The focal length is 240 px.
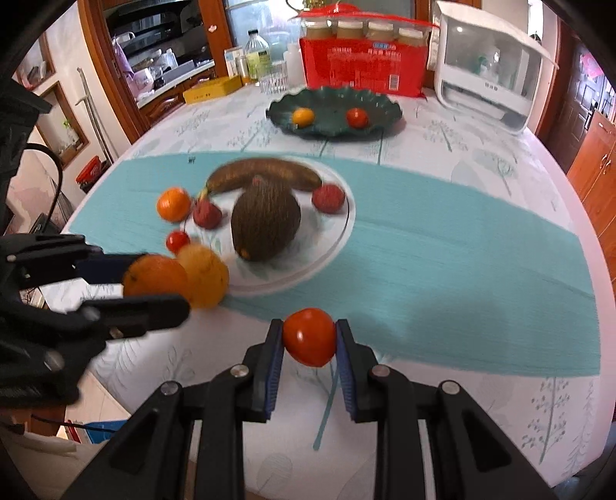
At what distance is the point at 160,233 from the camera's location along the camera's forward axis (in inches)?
9.99

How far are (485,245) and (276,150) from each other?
0.30 meters

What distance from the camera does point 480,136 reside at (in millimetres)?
325

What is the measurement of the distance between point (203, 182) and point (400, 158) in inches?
10.98

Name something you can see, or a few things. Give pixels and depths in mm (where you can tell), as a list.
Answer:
- dark green scalloped dish (331, 129)
- browned banana (266, 173): 248 mm
- small yellow-orange fruit (303, 116): 322 mm
- dark brown-green oval fruit (266, 221): 180 mm
- teal runner (442, 254): 201 mm
- white appliance (488, 65)

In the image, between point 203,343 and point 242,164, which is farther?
point 242,164

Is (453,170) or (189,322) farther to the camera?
(453,170)

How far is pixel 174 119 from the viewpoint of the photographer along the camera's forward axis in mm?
503

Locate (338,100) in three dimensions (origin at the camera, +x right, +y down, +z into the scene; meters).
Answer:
(0.059, -0.333, 0.392)

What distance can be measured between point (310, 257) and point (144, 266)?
0.473 ft

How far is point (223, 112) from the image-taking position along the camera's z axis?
44.7 cm

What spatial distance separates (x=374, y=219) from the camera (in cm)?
23.0

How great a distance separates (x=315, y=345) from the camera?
0.10 meters

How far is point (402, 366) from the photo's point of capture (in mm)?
155

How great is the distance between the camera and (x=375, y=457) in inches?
4.76

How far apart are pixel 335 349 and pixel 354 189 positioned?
198mm

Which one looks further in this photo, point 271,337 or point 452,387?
point 271,337

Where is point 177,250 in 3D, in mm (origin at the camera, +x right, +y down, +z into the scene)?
(-137, -15, 217)
